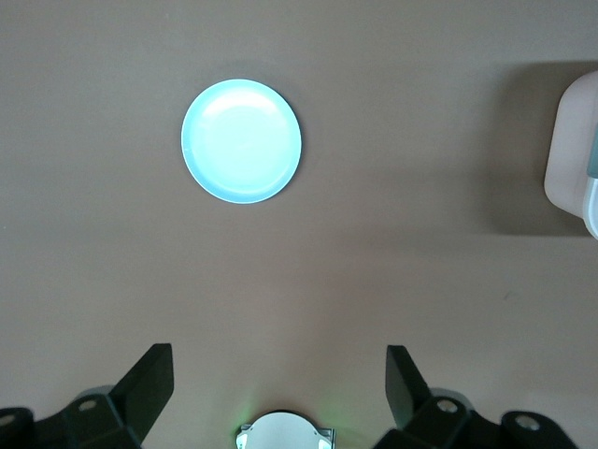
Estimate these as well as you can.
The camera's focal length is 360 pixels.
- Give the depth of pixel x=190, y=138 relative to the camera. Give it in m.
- approximately 0.558 meters
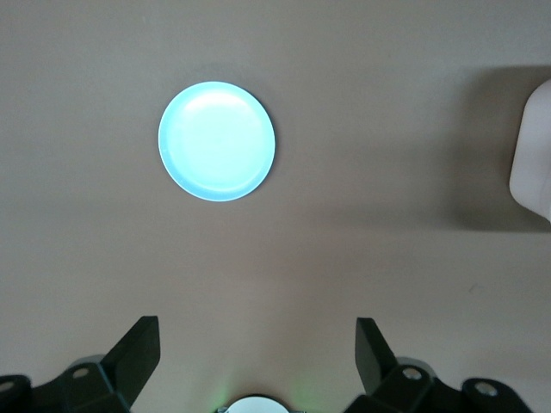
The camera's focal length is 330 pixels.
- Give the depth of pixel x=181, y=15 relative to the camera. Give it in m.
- approximately 0.486 meters
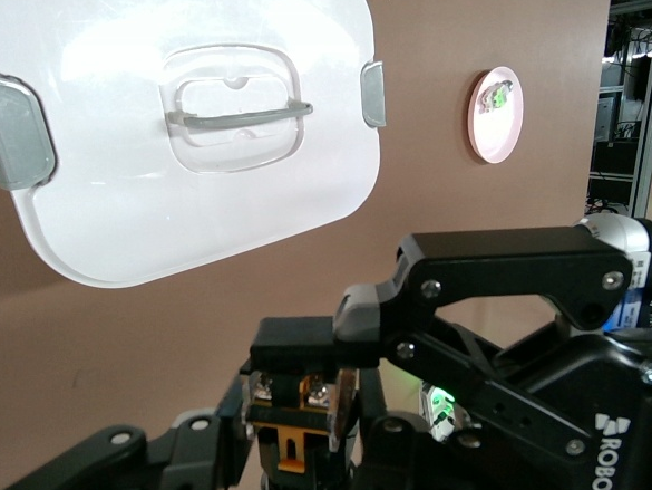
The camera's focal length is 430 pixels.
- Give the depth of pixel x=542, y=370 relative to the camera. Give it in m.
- approximately 0.119 meters
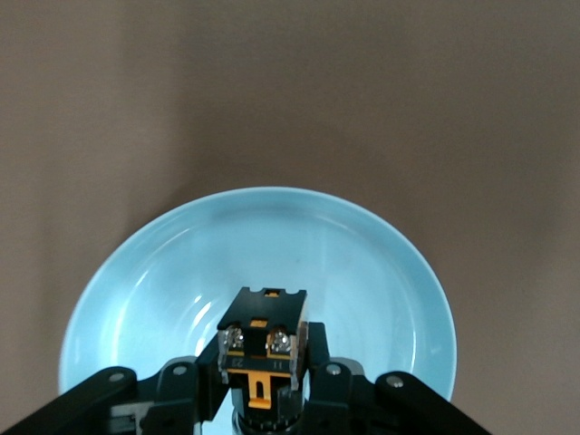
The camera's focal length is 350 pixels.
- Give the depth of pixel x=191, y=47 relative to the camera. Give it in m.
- approximately 0.154 meters
